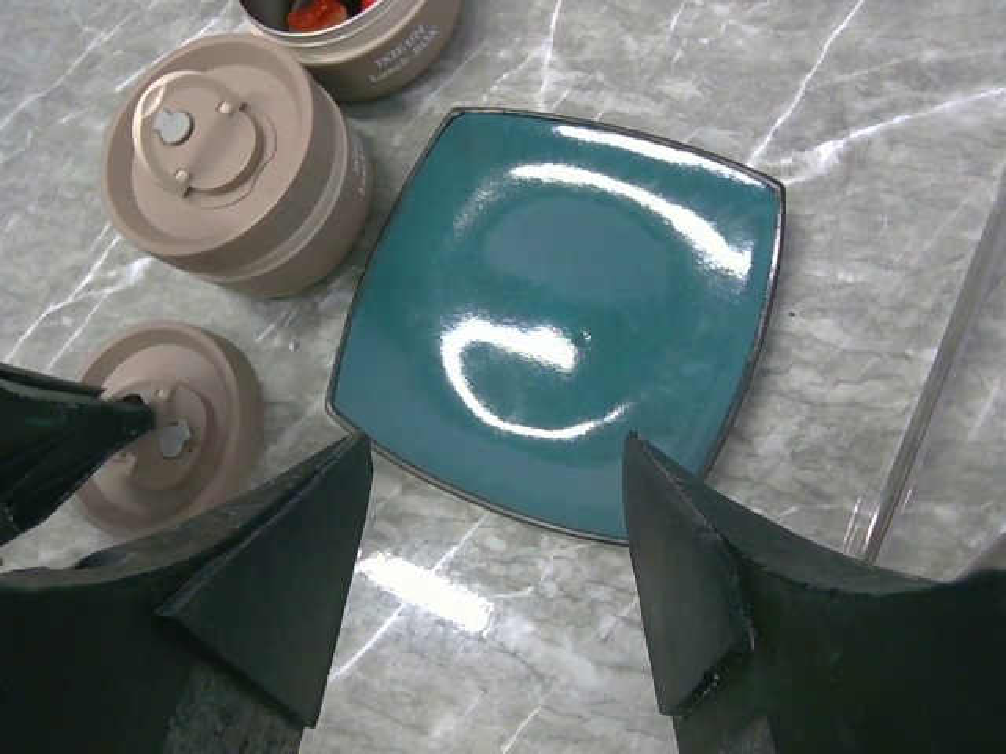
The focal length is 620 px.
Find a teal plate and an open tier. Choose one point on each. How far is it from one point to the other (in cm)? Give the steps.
Teal plate: pixel (566, 299), depth ≈ 28.8 cm
Open tier: pixel (356, 32), depth ≈ 29.9 cm
Offset across the image ≈ 16.6 cm
Depth offset = 29.9 - 28.8 = 1.1 cm
Total distance = √(offset across the image² + depth offset²) = √(16.6² + 1.1²) = 16.6 cm
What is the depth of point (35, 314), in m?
0.378
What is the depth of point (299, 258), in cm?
30.2
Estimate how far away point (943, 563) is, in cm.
24.6
